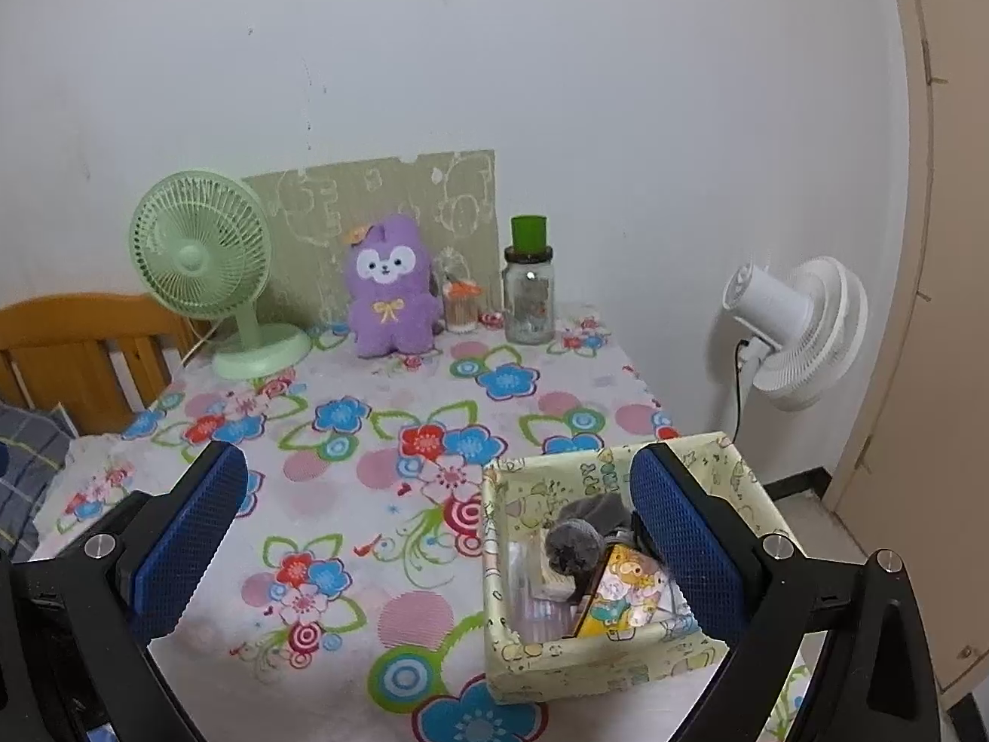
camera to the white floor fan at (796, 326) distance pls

61.9 cm

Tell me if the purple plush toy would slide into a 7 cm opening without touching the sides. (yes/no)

no

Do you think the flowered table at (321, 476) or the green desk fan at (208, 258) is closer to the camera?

the flowered table

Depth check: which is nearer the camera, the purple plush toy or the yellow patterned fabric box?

the yellow patterned fabric box

